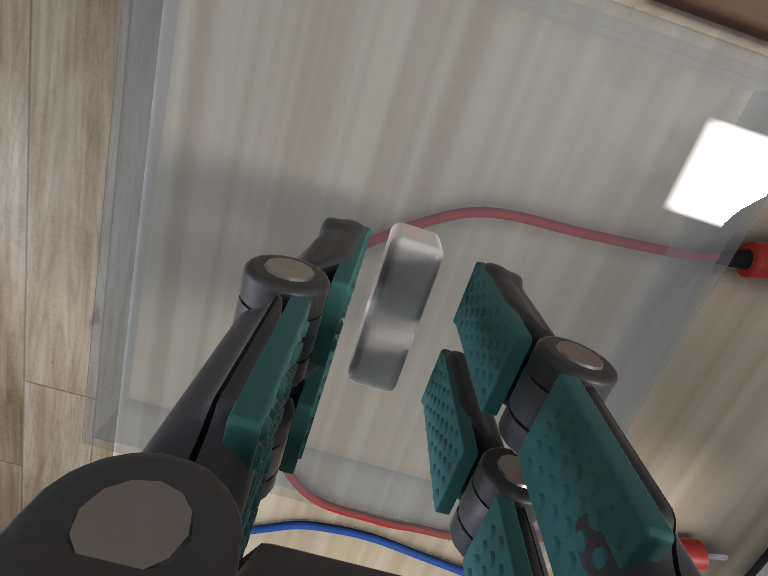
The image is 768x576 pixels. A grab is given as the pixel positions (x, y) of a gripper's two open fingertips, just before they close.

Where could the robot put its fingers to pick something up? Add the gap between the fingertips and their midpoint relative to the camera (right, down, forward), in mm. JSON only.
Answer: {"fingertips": [[341, 267], [446, 298]], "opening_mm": 39, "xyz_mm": [4, -2, 168]}

